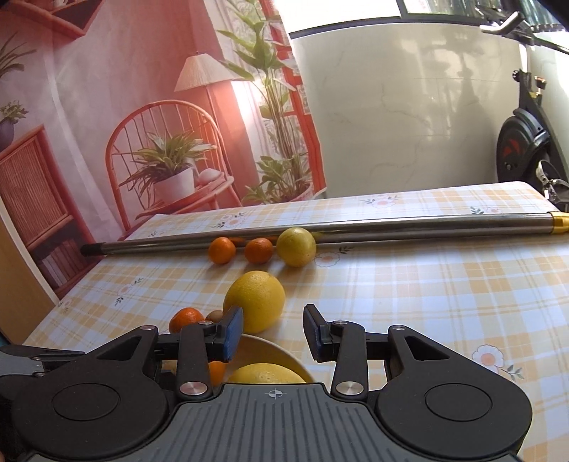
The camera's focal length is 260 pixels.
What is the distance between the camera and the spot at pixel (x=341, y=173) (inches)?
I'd estimate 52 inches.
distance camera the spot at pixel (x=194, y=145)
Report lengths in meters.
I'd estimate 0.81 meters.
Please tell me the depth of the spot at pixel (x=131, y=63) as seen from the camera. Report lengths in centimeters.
Approximately 58 centimeters.
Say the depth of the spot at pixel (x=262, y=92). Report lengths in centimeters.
About 91 centimeters.
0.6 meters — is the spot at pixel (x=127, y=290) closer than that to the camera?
yep
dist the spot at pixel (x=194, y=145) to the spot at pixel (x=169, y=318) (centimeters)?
67 centimeters or so.
